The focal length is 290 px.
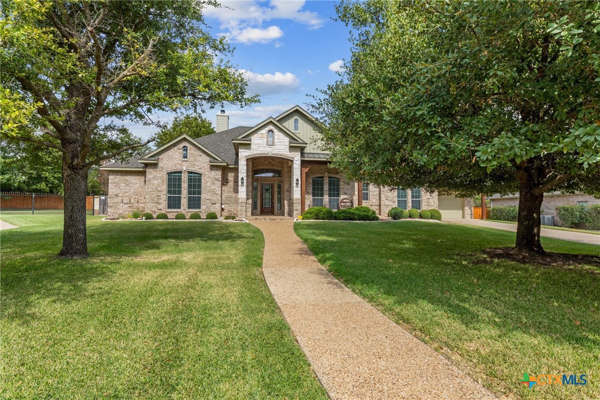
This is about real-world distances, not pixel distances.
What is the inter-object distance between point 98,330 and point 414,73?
632 centimetres

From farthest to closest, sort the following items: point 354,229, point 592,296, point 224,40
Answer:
point 354,229, point 224,40, point 592,296

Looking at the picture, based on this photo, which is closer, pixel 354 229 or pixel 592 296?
pixel 592 296

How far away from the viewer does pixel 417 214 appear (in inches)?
820

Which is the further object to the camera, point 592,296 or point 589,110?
point 592,296

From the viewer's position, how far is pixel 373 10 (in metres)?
8.46

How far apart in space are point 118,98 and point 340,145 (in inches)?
271

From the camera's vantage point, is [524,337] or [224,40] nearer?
[524,337]

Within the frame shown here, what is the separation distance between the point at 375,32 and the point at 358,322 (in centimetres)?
721

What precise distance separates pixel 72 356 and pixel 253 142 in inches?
647

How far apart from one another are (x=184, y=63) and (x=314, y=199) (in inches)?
538

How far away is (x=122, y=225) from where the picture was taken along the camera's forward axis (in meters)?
14.6

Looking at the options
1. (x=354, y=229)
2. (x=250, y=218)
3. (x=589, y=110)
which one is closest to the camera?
(x=589, y=110)

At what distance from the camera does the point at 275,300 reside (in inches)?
191

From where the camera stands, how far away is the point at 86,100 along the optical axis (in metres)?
7.83

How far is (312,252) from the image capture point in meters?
8.92

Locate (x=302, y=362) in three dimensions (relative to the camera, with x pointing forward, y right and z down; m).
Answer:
(2.98, 0.03, 1.66)

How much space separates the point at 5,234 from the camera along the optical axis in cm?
1122

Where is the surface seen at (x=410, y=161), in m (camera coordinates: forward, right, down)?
(6.34, 2.41, -0.85)

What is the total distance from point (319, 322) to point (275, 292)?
1.46m

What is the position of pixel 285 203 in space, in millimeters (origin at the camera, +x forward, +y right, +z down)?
(20734, -1047, 237)

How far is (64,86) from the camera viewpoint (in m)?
7.46

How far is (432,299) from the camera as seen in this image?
4730 mm
